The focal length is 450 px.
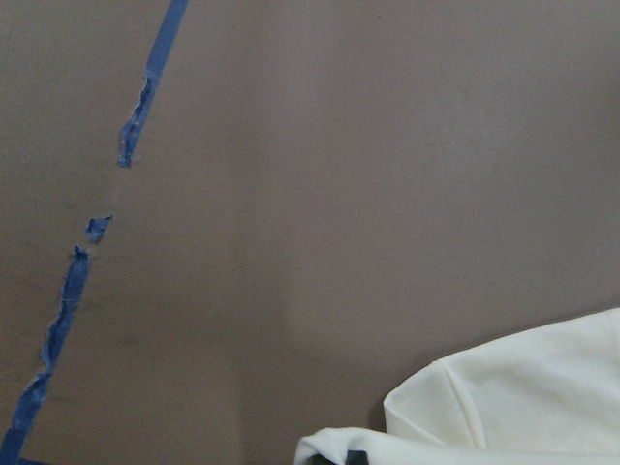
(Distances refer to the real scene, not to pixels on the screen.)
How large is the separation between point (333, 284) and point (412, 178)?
0.257 ft

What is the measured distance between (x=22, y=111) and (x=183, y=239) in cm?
11.0

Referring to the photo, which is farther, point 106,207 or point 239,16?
point 239,16

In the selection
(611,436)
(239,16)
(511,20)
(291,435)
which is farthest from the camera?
(511,20)

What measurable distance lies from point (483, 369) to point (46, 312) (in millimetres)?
215

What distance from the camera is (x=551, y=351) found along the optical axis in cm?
24.0

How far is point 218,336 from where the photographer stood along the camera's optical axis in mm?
217

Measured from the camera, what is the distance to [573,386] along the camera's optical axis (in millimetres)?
236

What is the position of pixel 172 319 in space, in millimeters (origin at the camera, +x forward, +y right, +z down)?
(217, -66, 40)

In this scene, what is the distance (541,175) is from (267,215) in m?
0.17

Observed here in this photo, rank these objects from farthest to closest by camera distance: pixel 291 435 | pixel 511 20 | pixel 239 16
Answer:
pixel 511 20
pixel 239 16
pixel 291 435

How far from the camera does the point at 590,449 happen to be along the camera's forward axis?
0.23m

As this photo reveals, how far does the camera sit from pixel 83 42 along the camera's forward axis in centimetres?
25.3

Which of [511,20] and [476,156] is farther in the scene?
[511,20]

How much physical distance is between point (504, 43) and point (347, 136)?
0.440ft

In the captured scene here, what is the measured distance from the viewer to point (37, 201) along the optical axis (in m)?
0.22

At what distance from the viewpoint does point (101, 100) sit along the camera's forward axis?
0.801 ft

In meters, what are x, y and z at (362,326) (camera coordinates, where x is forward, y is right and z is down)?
(0.230, 0.027, 0.047)

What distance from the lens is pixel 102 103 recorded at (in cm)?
24.4

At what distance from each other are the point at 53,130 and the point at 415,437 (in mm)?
240

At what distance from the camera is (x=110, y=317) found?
0.21 metres

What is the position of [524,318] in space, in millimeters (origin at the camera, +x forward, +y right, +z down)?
(244, 116, 45)

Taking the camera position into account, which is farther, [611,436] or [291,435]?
[611,436]
